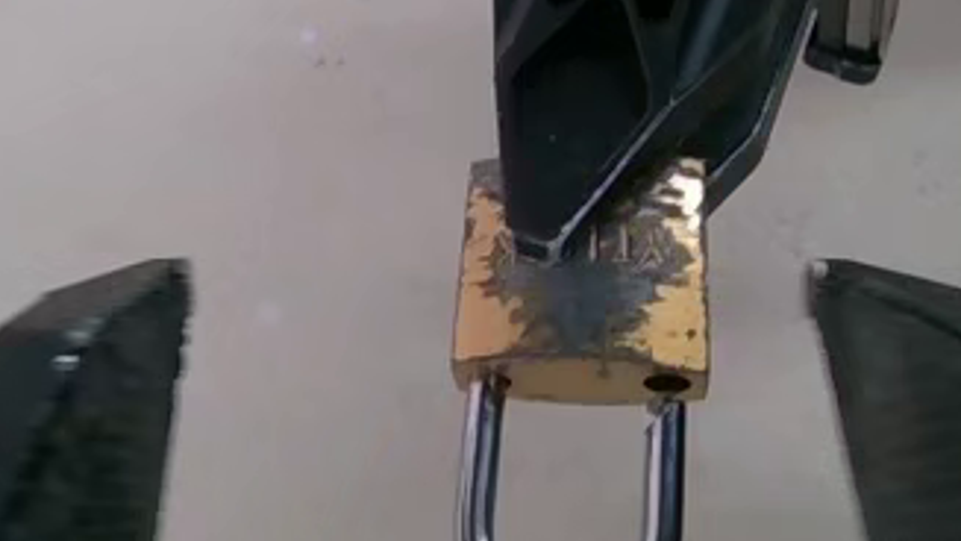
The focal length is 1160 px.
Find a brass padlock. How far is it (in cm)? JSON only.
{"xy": [606, 321], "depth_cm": 10.9}
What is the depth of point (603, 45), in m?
0.117
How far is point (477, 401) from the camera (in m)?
0.115
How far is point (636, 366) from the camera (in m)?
0.108
